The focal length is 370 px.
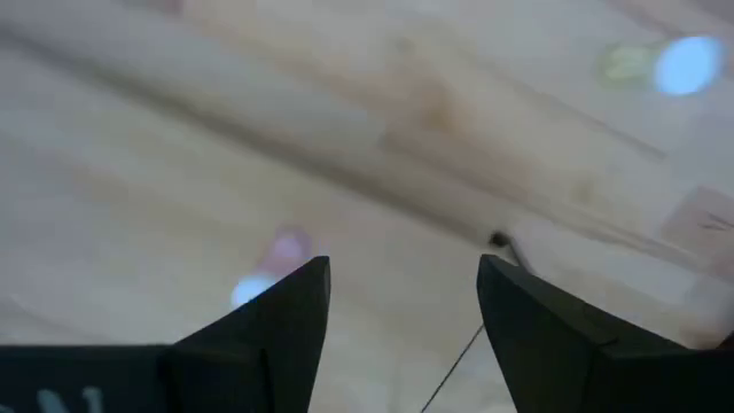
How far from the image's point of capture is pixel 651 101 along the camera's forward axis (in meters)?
0.240

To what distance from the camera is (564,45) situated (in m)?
0.230

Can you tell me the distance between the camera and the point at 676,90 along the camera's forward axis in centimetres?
23.6

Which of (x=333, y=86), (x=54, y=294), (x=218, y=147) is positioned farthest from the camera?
(x=54, y=294)

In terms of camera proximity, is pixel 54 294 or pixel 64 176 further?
pixel 54 294

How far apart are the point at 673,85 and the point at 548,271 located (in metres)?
0.150

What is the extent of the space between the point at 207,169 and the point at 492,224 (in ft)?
0.662

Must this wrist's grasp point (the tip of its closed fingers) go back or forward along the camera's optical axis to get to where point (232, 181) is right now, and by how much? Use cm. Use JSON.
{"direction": "forward", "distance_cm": 12.1}

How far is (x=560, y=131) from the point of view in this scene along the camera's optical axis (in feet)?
0.818

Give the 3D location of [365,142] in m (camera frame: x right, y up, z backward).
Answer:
(-0.003, 0.046, -0.260)

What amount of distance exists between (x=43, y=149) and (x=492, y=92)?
28.8 centimetres

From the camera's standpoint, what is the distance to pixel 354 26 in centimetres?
23.3

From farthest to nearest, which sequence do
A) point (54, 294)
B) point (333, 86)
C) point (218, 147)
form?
point (54, 294)
point (333, 86)
point (218, 147)

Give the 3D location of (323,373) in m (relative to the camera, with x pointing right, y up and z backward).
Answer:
(-0.036, -0.129, -0.290)

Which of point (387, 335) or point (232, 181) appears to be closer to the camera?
point (232, 181)

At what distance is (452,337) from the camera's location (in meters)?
0.273

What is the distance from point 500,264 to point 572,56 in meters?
0.197

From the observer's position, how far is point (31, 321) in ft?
0.930

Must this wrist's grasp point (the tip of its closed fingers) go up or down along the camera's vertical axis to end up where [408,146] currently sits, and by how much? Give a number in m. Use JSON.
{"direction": "up", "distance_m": 0.062}

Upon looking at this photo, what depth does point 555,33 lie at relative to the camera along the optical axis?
0.749 ft

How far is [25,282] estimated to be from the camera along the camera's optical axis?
0.269 meters

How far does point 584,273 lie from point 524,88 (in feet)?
0.504

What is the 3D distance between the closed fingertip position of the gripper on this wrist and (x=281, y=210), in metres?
0.145

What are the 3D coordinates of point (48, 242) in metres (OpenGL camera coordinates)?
(-0.222, -0.024, -0.255)

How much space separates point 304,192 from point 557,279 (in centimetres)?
21.0

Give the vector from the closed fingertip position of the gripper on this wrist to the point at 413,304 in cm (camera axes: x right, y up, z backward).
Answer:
(2.1, -4.9, -15.3)

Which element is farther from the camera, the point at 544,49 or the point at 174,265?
the point at 174,265
